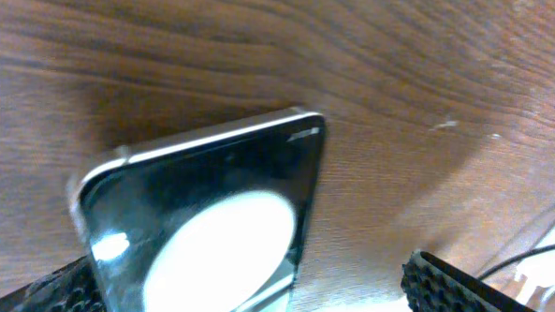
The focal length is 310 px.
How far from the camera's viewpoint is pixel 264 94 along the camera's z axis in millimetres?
89

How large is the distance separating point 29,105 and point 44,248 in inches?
1.69

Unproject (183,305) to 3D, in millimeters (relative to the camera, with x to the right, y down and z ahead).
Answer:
(-31, 49, 99)

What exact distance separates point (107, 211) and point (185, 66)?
0.133ft

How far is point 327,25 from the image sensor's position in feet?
0.286

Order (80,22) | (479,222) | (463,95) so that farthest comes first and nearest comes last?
(479,222) > (463,95) > (80,22)

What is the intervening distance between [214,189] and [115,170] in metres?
0.026

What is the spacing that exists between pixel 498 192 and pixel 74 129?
0.242 metres

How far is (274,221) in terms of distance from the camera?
107 millimetres

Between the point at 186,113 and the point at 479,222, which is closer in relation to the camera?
the point at 186,113

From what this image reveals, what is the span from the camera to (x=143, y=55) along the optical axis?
70mm

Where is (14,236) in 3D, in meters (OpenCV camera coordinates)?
(-0.070, 0.021, 0.078)

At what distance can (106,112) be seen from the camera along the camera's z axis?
7.3 cm

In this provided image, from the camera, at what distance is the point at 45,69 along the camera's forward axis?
0.063m

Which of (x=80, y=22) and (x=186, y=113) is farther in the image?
(x=186, y=113)

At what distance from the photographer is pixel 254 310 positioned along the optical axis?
0.128m

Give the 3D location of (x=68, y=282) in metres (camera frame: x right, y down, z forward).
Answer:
(-0.049, 0.030, 0.069)

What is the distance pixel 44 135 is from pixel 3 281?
48 millimetres

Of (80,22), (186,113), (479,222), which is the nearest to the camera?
(80,22)

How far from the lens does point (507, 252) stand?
294mm

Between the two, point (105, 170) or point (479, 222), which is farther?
point (479, 222)

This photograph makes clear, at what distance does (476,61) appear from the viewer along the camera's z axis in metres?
0.125

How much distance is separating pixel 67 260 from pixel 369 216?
0.124 m
